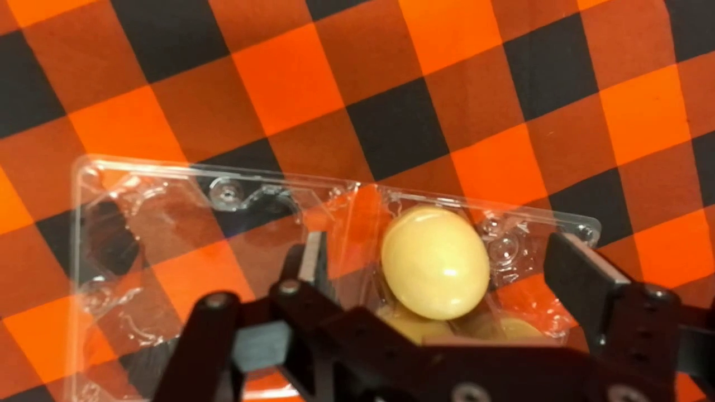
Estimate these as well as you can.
Let me know the depth of the point at (262, 163). Measure in cm. -> 20.0
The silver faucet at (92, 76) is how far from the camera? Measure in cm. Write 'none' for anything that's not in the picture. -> none
Give the depth of the point at (655, 163) relative to the camera. Measure in cm. -> 21.6
Please tell me the depth of the holder at (168, 166) as seen from the camera. Measure in cm. Write 'none' for anything that's not in the picture. -> 19.7
